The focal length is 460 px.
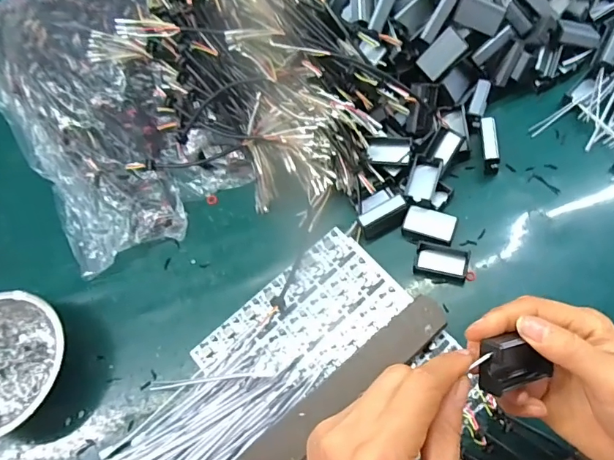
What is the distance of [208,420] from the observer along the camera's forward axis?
0.394 m

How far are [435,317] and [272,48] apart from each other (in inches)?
11.82

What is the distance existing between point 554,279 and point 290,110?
1.006 feet

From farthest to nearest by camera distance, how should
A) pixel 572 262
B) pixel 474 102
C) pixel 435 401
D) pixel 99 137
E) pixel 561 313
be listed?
pixel 99 137 > pixel 474 102 > pixel 572 262 > pixel 561 313 > pixel 435 401

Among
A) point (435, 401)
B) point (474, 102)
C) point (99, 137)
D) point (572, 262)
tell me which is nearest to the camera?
point (435, 401)

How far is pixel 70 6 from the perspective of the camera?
555 mm

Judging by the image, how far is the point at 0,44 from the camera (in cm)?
56.9

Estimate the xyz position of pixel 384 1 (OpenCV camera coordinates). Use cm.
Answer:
(8.3, -23.2, 46.9)

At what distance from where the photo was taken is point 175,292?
494 mm

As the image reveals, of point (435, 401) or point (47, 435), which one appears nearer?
point (435, 401)

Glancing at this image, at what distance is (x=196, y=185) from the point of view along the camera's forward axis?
0.534m

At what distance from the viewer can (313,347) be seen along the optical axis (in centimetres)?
41.1

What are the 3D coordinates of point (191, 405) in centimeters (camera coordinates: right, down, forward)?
(-9.4, 15.1, 41.0)

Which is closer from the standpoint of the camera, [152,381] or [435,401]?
[435,401]

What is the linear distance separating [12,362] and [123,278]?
12.1cm

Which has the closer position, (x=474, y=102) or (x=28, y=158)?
(x=474, y=102)

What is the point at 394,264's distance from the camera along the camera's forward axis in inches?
18.02

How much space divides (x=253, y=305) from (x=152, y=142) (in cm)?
22.7

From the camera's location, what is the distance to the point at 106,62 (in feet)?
1.701

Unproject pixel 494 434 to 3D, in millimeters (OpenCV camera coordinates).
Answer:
(160, 175, 365)

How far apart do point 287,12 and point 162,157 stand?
0.682 feet

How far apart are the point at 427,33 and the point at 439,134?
0.103 meters

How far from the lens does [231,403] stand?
15.28 inches
